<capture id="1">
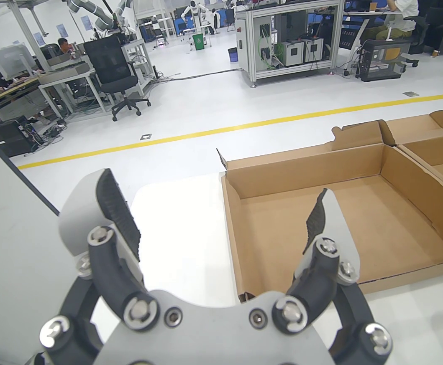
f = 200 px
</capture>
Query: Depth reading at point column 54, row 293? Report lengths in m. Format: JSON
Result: {"result_m": 0.46}
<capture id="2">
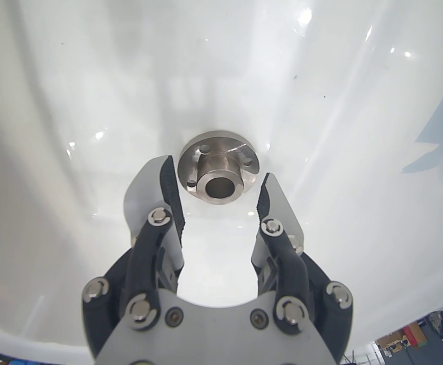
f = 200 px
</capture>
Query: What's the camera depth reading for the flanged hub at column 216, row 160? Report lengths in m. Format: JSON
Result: {"result_m": 0.13}
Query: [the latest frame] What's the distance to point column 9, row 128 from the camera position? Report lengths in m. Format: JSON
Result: {"result_m": 0.11}
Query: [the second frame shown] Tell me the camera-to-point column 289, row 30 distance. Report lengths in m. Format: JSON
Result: {"result_m": 0.09}
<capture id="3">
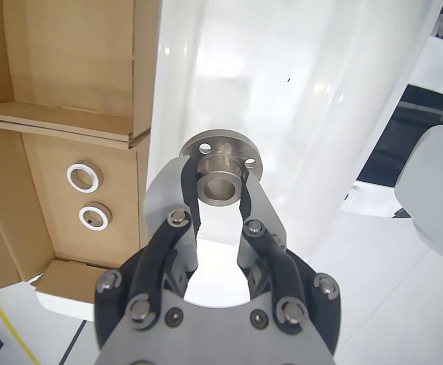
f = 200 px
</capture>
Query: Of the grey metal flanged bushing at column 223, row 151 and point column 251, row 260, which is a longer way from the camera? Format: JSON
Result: {"result": "grey metal flanged bushing at column 223, row 151"}
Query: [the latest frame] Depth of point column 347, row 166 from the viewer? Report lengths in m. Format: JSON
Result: {"result_m": 0.28}
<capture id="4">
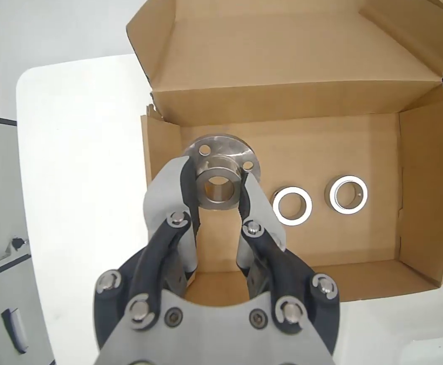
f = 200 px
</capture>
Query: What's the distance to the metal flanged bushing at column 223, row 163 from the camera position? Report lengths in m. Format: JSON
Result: {"result_m": 0.12}
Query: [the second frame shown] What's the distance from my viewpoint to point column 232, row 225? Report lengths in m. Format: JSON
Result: {"result_m": 0.19}
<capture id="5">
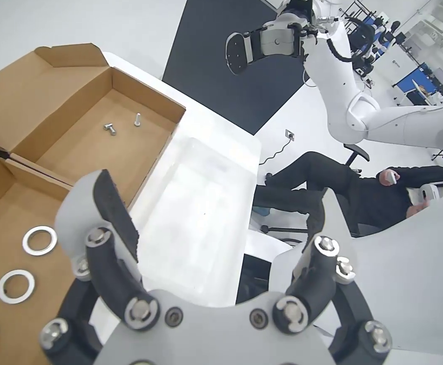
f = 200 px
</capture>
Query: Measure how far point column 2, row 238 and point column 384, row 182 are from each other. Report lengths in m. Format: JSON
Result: {"result_m": 1.48}
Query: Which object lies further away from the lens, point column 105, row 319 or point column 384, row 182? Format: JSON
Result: {"result": "point column 384, row 182"}
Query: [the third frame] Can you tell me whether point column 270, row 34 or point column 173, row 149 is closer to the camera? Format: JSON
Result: {"result": "point column 270, row 34"}
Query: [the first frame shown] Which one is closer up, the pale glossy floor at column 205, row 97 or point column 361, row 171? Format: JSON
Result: {"result": "point column 361, row 171"}
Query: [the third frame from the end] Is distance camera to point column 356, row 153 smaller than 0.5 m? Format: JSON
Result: {"result": true}
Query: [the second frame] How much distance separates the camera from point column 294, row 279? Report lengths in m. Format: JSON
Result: {"result_m": 0.07}
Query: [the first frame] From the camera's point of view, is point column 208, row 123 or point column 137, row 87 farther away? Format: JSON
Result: {"result": "point column 137, row 87"}
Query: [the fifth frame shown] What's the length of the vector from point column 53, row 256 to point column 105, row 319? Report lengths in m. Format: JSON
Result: {"result_m": 0.14}
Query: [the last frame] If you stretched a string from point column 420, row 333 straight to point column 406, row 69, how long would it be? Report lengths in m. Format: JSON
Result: {"result_m": 7.70}
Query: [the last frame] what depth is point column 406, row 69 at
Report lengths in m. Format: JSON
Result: {"result_m": 5.21}
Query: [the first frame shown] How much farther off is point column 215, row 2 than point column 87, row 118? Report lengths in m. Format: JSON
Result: {"result_m": 2.03}
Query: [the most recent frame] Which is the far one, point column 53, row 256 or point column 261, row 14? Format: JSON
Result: {"result": "point column 261, row 14"}
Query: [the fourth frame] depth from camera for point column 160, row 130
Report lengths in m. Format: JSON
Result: {"result_m": 0.21}
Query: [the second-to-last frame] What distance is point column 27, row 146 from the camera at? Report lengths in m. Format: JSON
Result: {"result_m": 0.27}
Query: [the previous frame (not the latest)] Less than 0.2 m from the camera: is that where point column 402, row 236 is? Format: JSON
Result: {"result": false}
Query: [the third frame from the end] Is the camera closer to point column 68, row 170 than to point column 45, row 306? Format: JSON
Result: {"result": true}
